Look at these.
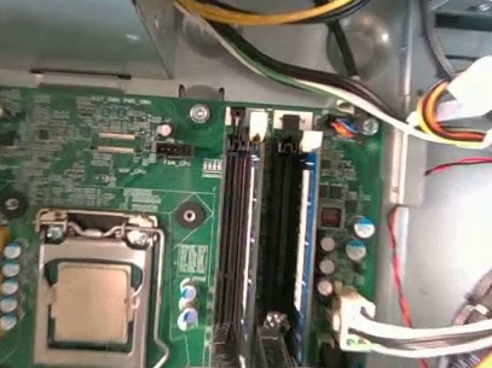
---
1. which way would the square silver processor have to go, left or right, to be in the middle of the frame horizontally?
right
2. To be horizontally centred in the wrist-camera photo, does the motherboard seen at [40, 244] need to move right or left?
right
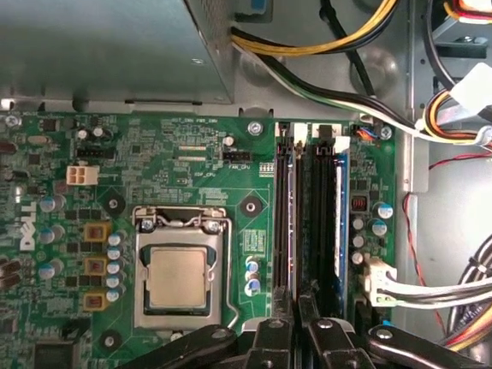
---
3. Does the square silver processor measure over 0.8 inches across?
yes
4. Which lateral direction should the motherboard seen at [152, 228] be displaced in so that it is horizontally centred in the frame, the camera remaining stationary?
right
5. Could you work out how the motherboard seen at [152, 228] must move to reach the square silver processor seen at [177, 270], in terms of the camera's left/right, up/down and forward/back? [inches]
right: 0.6 inches; down: 0.9 inches; back: 0.1 inches
